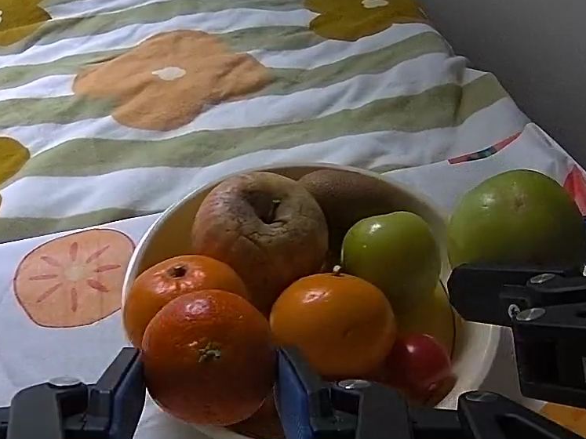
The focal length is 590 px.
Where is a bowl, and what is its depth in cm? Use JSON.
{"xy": [476, 348], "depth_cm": 27.1}
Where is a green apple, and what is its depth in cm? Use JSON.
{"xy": [393, 248], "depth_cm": 29.4}
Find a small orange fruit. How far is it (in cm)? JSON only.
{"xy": [210, 355], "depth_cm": 13.6}
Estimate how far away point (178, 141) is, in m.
0.759
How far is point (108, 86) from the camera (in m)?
0.855
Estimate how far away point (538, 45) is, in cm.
88.6
